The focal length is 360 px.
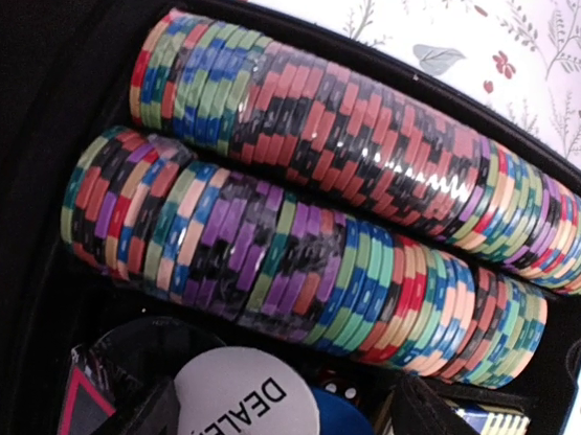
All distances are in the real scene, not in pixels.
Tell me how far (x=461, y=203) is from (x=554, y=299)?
7.6 cm

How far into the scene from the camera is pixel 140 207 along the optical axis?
7.5 centimetres

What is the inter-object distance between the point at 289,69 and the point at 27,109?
0.07 m

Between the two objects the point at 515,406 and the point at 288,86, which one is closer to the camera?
the point at 288,86

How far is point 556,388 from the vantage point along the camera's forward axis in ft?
0.34

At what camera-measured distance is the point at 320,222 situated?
8.7 cm

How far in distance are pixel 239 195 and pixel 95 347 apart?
0.218 ft

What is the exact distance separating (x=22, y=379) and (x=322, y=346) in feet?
0.27

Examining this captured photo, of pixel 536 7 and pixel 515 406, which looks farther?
pixel 536 7

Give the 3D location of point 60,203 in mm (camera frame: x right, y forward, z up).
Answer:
(-59, 78, 4)

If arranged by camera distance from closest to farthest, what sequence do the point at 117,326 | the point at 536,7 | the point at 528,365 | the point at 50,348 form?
the point at 50,348 → the point at 117,326 → the point at 528,365 → the point at 536,7

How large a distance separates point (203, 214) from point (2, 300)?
0.06 metres

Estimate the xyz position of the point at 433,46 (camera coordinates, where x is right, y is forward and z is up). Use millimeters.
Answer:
(70, 150, 83)

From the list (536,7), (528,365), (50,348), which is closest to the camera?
(50,348)

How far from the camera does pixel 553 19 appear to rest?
0.17 m

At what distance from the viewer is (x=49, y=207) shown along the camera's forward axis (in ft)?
0.25

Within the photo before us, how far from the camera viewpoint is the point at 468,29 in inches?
6.16

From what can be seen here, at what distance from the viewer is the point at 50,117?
80 mm

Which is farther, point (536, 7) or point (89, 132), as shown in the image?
point (536, 7)

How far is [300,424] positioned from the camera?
3.45 inches

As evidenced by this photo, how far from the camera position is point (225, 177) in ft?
0.28

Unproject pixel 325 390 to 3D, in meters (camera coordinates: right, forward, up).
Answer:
(0.010, 0.096, -0.051)
